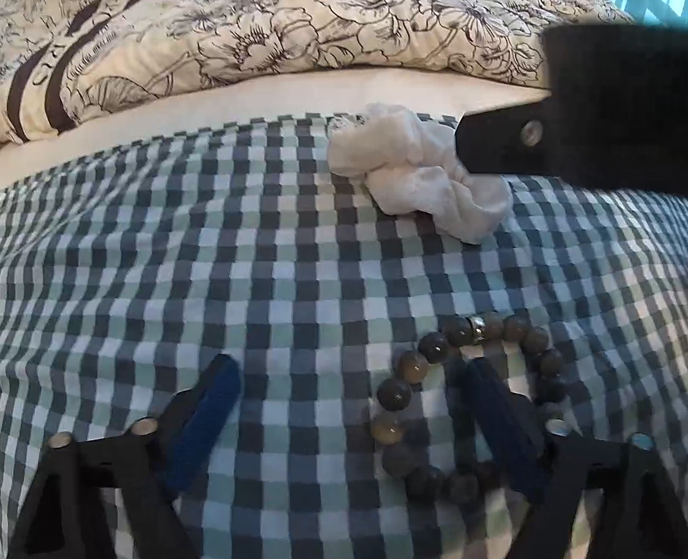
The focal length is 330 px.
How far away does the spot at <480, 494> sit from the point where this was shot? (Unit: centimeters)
8.8

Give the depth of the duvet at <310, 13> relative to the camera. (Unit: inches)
8.7

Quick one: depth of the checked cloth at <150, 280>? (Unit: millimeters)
133

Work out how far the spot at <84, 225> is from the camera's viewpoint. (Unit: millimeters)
148

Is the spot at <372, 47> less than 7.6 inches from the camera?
No

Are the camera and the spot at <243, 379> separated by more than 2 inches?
Yes

